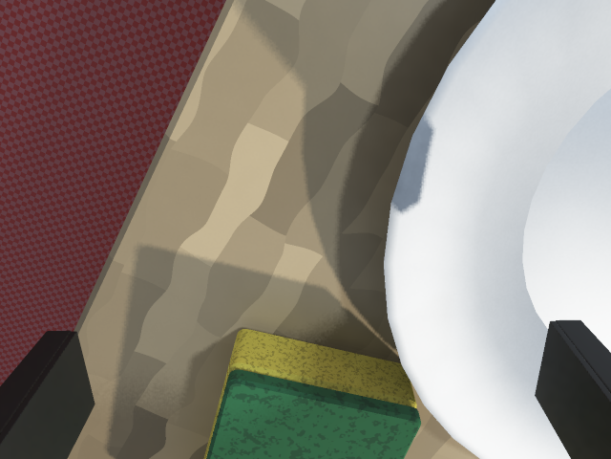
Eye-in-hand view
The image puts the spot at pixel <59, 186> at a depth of 46.1 inches.
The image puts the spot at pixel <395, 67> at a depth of 5.5 inches.
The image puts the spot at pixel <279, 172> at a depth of 6.0 inches.
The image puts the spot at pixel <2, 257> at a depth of 49.2 inches.
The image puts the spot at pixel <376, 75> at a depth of 5.6 inches.
